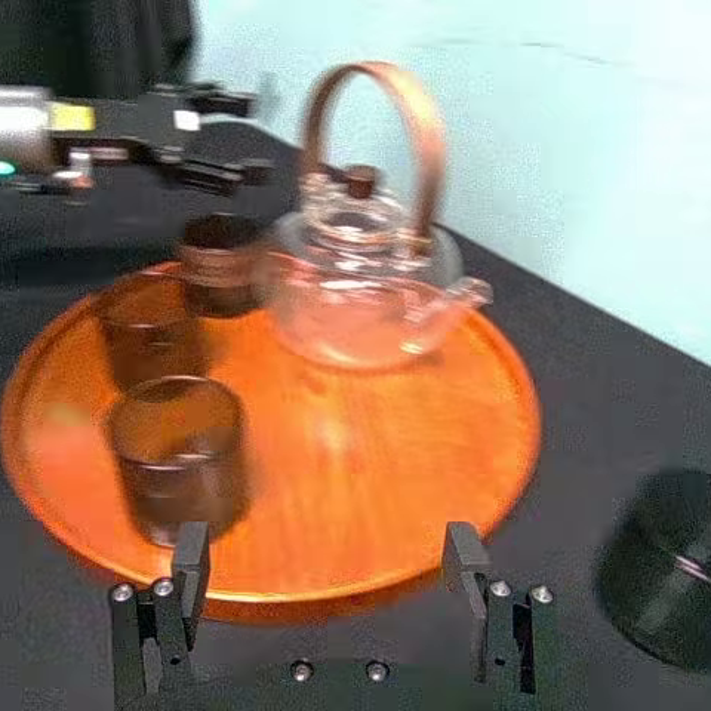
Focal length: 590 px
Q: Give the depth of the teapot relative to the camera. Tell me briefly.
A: 36.8 cm from the camera.
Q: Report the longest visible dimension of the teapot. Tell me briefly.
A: Probably 19.0 cm.
